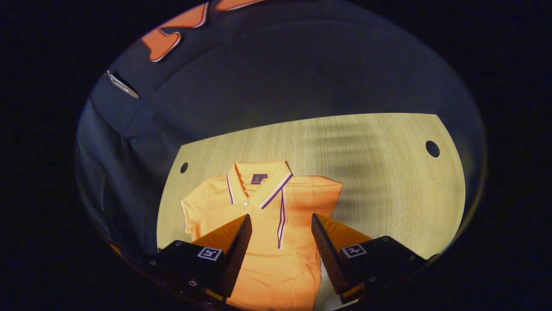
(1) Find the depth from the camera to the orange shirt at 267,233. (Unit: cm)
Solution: 23.4 centimetres.
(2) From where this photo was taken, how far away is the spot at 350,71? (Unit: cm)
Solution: 17.6 centimetres.
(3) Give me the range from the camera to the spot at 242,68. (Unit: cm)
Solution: 20.0 centimetres.
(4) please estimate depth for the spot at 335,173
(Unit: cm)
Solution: 25.5 centimetres.
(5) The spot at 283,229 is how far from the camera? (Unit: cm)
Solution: 22.7 centimetres.
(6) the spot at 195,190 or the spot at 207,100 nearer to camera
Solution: The spot at 207,100.
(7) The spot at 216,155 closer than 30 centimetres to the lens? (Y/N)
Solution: N.
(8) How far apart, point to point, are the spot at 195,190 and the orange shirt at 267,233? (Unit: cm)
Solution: 26.8 centimetres.
